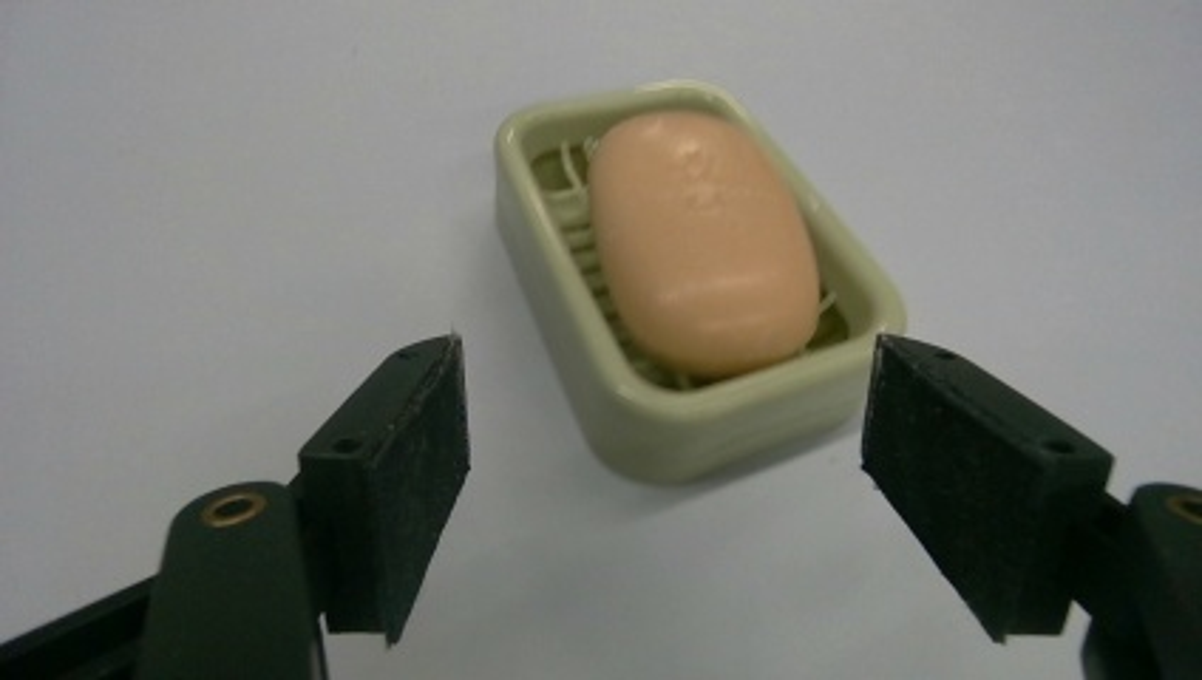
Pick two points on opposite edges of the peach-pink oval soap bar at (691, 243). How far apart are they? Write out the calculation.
True size ~ 5.6 cm
Edge pixels: (604, 273), (797, 208)
Apparent size = sqrt((797 - 604)**2 + (273 - 208)**2) = 204 px
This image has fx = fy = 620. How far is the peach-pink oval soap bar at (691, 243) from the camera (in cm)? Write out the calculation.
Depth = focal length * true size / apparent size = 620 * 5.6 / 204 = 17.0 cm
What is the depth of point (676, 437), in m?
0.14
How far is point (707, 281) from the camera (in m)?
0.15
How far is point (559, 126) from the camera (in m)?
0.20
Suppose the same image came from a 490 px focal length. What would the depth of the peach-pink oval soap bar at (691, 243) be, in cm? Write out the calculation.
Depth = focal length * true size / apparent size = 490 * 5.6 / 204 = 13.5 cm
